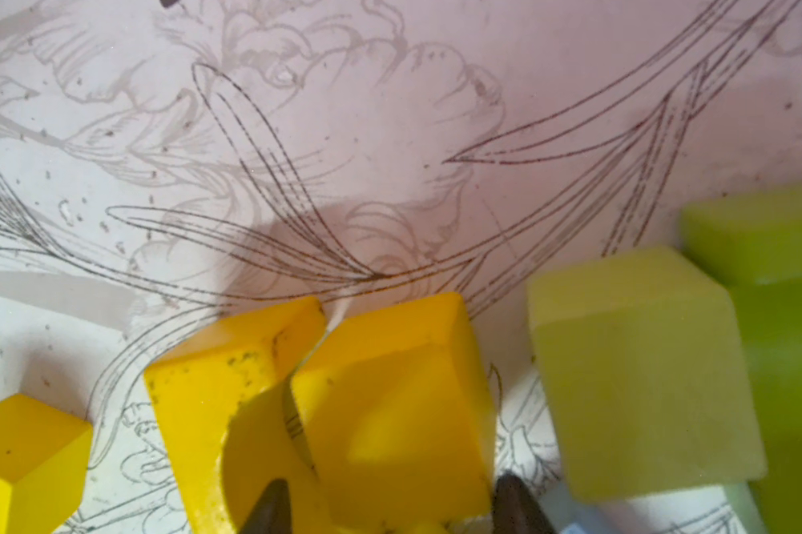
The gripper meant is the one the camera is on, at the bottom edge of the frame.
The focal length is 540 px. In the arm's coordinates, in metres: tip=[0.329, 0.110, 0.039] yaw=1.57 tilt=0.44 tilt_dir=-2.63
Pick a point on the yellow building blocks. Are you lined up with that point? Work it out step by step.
Yellow building blocks: at (392, 390)
Spot straight below the gripper: (396, 509)
Error right in the picture ≈ 0.000 m
Error up in the picture ≈ 0.021 m
Picture right, in the arm's axes = (cos(yaw), sin(yaw)) = (cos(1.57), sin(1.57)) = (0.001, 1.000)
Picture up, in the arm's axes = (-sin(yaw), cos(yaw)) = (-1.000, 0.001)
Move = error right × picture right + error up × picture up = 0.000 × (0.001, 1.000) + 0.021 × (-1.000, 0.001) = (-0.021, 0.000) m
New position = tip + move = (0.329, 0.110) + (-0.021, 0.000) = (0.308, 0.110) m
Distance to move = √((-0.021)² + 0.000²) = 0.021 m
Lined up (within 0.02 m)? 0.021 ≥ 0.02, so no
